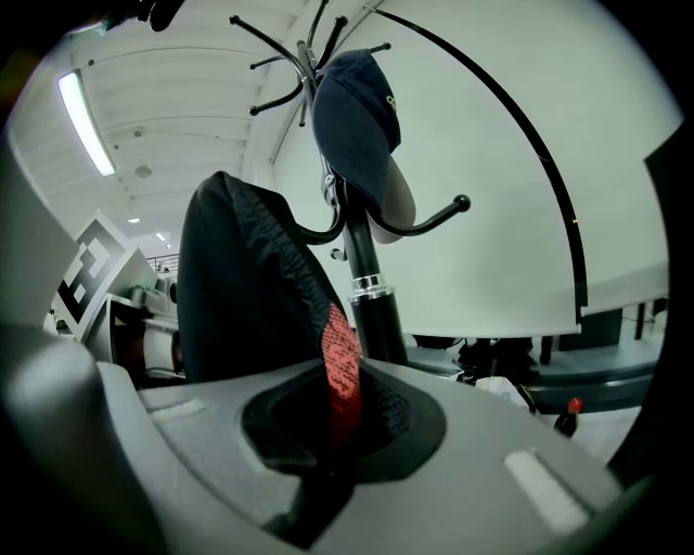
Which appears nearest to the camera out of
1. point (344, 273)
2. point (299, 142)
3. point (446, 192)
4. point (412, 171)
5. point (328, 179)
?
point (328, 179)

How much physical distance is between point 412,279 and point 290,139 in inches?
63.66

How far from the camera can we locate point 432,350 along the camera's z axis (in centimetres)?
99.0

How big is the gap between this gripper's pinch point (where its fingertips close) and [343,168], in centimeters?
13.5

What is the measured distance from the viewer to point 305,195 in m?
1.073

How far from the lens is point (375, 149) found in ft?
0.410

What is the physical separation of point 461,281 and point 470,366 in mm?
500

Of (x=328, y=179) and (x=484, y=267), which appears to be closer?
(x=328, y=179)

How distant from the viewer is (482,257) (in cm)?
35.3

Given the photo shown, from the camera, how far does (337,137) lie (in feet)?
0.347

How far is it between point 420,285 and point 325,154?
0.490m

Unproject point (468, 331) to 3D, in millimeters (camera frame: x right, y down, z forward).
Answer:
(344, 158, 395)

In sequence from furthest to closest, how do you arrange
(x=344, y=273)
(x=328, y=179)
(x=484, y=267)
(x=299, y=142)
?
(x=299, y=142) > (x=344, y=273) > (x=484, y=267) > (x=328, y=179)

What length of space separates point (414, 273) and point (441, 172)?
32.2 cm

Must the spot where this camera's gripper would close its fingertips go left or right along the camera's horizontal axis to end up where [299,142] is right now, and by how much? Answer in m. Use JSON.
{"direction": "left", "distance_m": 0.379}

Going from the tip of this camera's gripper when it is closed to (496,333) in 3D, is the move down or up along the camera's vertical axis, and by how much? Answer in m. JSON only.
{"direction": "down", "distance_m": 0.098}

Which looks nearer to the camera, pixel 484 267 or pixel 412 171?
pixel 484 267

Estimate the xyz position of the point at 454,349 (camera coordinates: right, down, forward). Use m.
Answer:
(0.770, 0.534, 1.010)

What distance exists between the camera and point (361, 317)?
0.537ft

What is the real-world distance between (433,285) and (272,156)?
2.090m

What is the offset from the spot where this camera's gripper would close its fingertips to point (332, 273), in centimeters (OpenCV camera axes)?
(-8.6, -6.7, 82.2)

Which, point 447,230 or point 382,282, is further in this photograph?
point 447,230

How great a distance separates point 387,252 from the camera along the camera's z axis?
59.1 cm

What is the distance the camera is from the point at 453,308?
42.8cm

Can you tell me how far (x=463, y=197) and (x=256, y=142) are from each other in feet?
7.017

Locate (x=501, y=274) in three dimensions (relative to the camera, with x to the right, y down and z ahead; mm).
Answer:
(378, -3, 319)

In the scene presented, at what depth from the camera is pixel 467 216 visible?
1.194 feet
